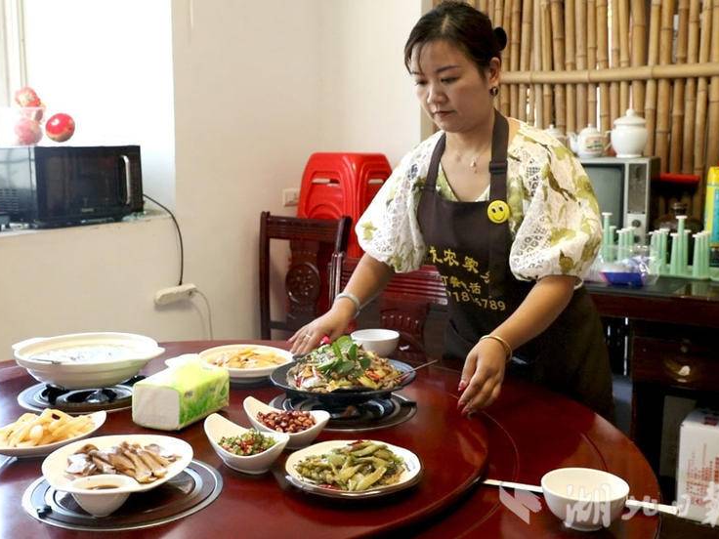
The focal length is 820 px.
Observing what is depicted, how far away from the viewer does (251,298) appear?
3777 mm

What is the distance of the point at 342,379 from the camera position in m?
1.50

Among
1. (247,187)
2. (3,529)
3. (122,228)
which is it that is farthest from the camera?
(247,187)

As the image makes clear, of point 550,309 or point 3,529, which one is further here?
point 550,309

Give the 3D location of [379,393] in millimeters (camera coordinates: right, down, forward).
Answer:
(36, 221, 1469)

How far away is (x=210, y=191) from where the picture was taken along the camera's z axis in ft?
11.4

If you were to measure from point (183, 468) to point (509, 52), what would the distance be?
9.57 ft

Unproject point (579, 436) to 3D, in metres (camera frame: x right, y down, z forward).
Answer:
(0.39, 0.30, 1.48)

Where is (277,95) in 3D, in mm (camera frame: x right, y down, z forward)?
(-382, -815, 3822)

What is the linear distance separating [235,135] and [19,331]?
1312 millimetres

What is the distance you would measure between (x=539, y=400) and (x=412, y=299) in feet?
2.28

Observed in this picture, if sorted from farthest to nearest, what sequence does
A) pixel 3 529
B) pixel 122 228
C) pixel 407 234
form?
pixel 122 228, pixel 407 234, pixel 3 529

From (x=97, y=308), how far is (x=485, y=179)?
177 centimetres

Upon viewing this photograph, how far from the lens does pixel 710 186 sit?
299 centimetres

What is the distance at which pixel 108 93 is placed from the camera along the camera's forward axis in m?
3.37

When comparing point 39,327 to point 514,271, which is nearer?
point 514,271

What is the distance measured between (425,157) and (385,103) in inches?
77.5

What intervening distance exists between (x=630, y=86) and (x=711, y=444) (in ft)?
4.88

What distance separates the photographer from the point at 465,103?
1744mm

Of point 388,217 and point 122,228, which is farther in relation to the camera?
point 122,228

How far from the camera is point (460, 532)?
1.13 m

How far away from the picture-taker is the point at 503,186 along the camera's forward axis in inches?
70.0

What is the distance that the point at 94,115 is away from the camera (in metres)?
3.40
